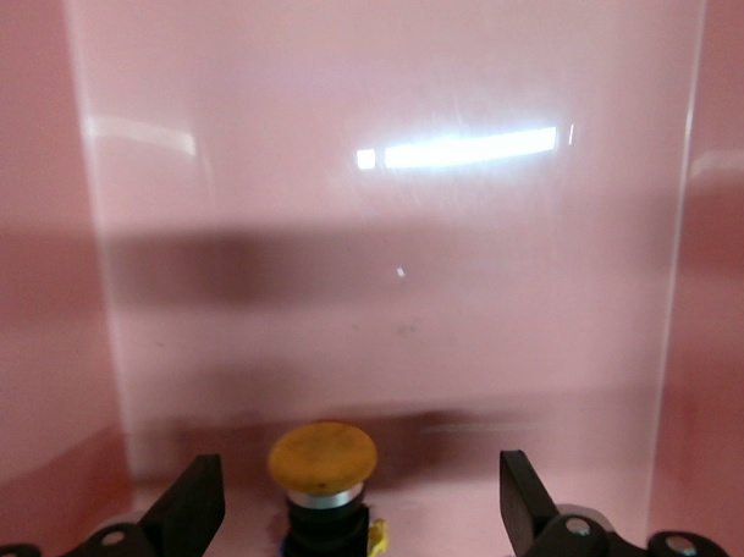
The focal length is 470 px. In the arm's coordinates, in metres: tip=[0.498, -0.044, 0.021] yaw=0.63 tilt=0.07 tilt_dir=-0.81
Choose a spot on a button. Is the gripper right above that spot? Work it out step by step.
Button: pixel (324, 490)
Spot straight below the gripper: (363, 457)
Error right in the picture ~ -0.012 m
Error up in the picture ~ -0.006 m
Picture right, in the arm's axes = (cos(yaw), sin(yaw)) = (cos(0.63), sin(0.63)) = (0.808, 0.589)
Picture up, in the arm's axes = (-sin(yaw), cos(yaw)) = (-0.589, 0.808)
Move = error right * picture right + error up * picture up = -0.012 * (0.808, 0.589) + (-0.006) * (-0.589, 0.808) = (-0.006, -0.012) m
New position = tip + move = (0.498, -0.044) + (-0.006, -0.012) = (0.492, -0.056) m
Distance to move = sqrt((-0.006)**2 + (-0.012)**2) = 0.013 m
Lined up (within 0.02 m)? 0.013 < 0.02, so yes
